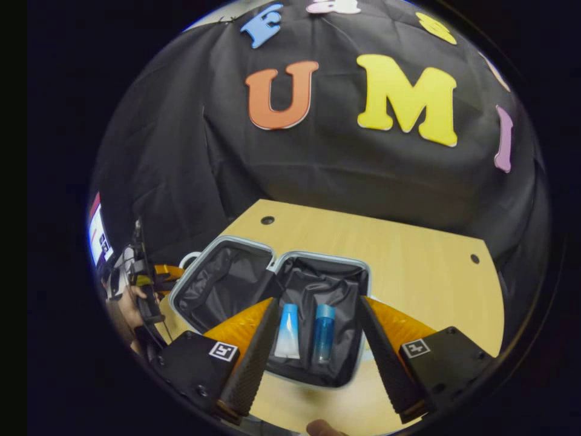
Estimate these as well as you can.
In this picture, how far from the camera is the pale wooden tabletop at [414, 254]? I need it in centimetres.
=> 50 cm.
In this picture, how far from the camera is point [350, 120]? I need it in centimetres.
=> 60 cm.
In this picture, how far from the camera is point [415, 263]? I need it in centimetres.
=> 47 cm.
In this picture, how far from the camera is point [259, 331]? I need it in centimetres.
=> 10 cm.
